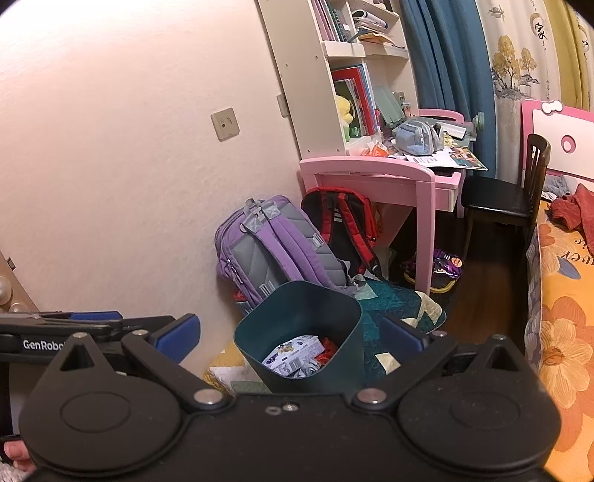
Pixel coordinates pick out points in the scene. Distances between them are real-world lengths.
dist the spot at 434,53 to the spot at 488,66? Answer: My estimate is 353 mm.
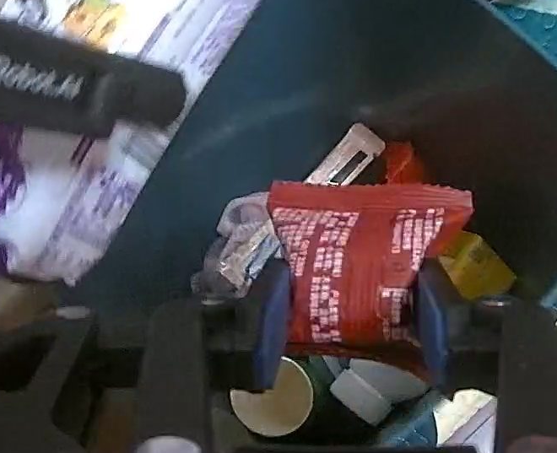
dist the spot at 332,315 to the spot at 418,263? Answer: My estimate is 21 mm.
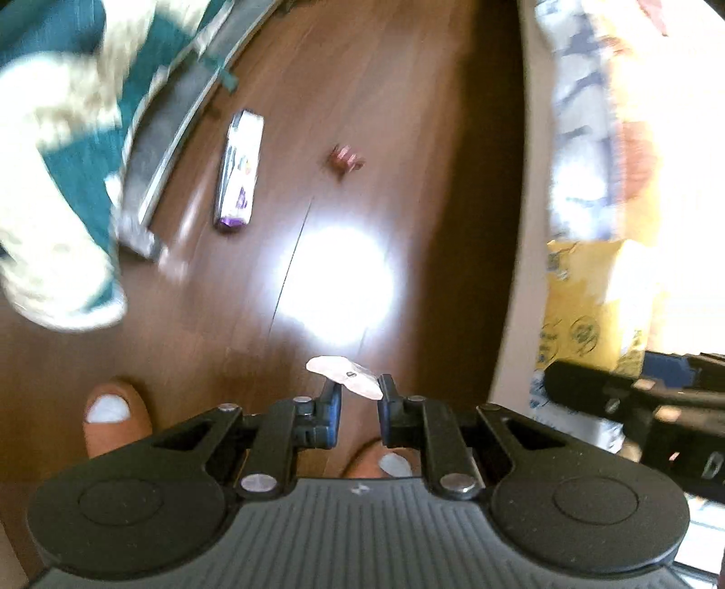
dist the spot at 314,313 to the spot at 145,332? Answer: My estimate is 256 mm.
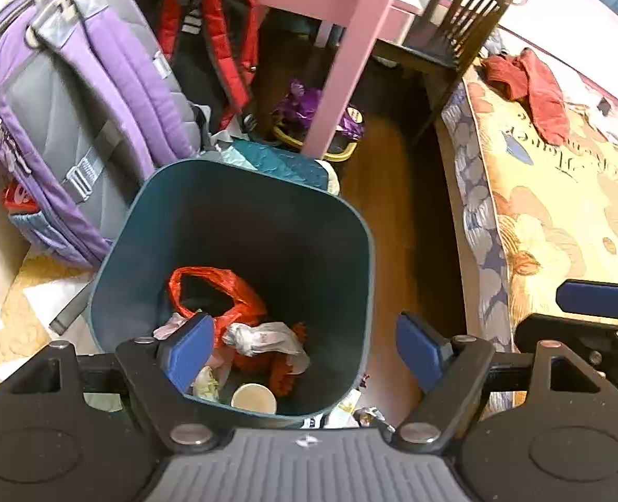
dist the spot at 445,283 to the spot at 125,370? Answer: My estimate is 1241 mm.
